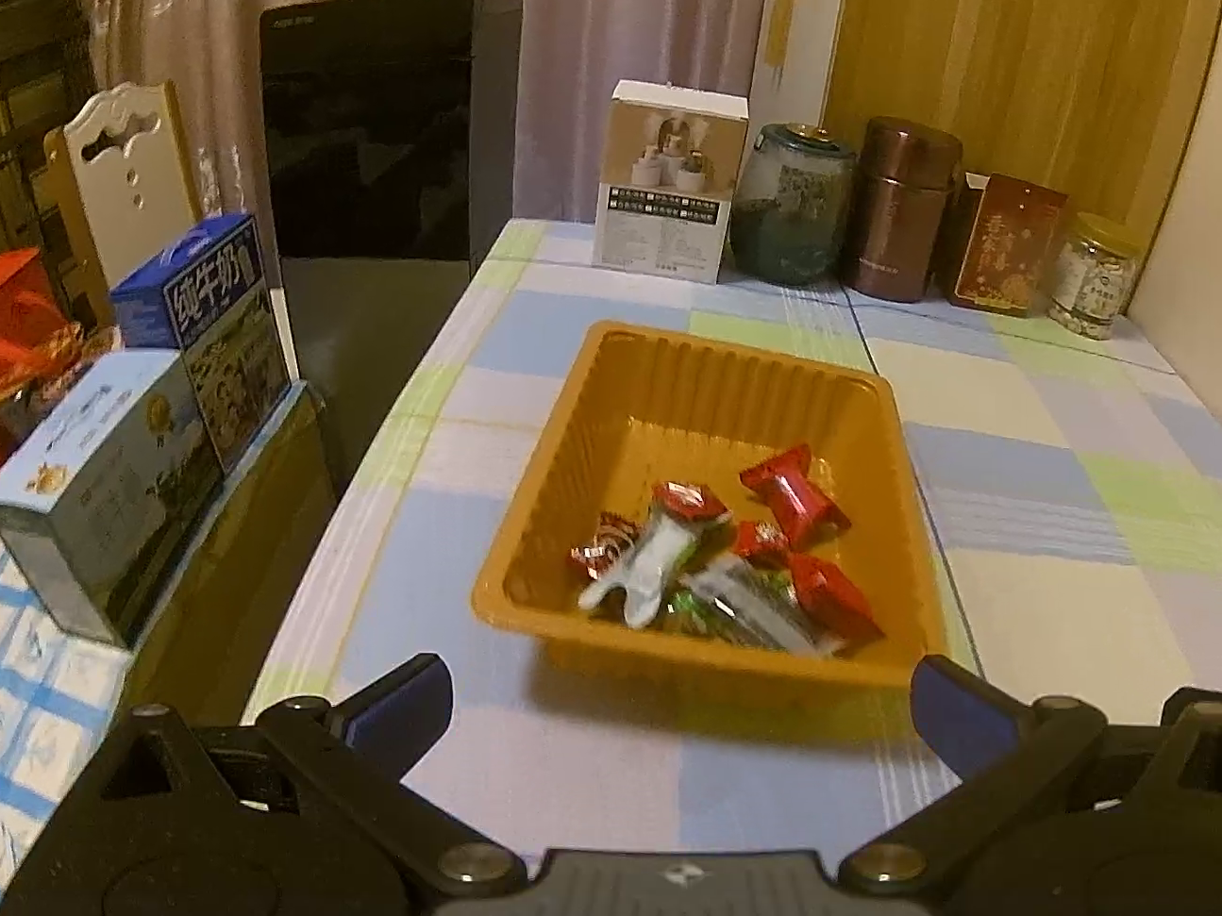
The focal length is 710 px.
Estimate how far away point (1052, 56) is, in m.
0.64
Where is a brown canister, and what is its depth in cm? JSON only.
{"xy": [908, 162], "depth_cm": 66.0}
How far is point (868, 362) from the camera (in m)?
0.64
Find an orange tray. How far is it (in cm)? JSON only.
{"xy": [651, 405], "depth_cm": 50.1}
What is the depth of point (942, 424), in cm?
57.2
